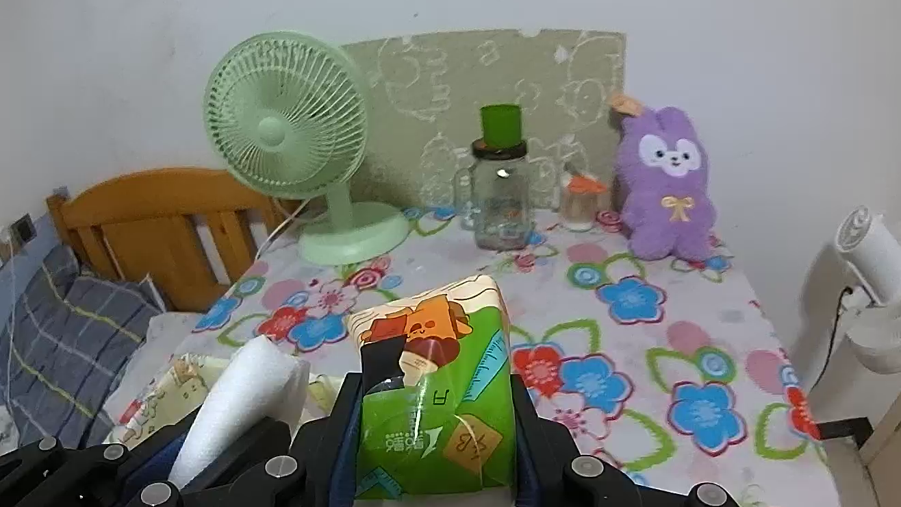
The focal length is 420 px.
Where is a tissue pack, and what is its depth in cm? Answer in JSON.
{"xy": [438, 431], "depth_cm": 9.8}
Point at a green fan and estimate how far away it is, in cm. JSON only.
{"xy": [286, 115], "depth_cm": 41.7}
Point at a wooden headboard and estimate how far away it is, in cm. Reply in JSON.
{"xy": [130, 227], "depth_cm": 86.1}
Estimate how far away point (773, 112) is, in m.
0.462
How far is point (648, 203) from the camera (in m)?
0.486
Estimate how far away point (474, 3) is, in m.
0.504
